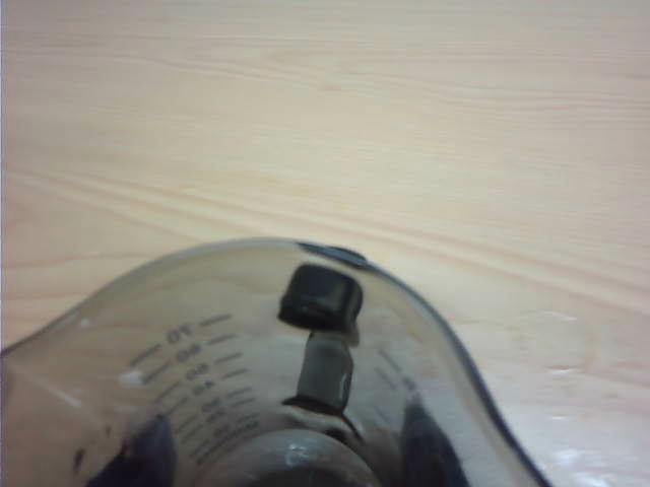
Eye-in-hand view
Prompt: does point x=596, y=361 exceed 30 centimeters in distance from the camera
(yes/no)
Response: No.

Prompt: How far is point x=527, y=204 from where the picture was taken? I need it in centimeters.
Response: ~18.0 centimeters.

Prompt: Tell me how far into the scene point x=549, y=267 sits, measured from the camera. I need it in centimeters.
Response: ~15.5 centimeters.

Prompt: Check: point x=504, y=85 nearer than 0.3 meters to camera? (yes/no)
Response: Yes.

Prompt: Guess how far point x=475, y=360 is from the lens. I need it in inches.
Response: ~5.2 inches.

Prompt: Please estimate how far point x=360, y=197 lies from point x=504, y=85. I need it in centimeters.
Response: ~12.4 centimeters.

